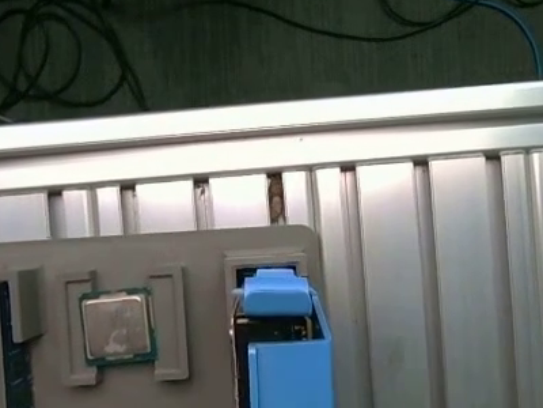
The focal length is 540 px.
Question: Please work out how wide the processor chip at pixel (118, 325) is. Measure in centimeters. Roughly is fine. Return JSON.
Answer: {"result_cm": 3}

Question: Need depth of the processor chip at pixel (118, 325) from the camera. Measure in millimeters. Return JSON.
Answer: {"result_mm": 271}

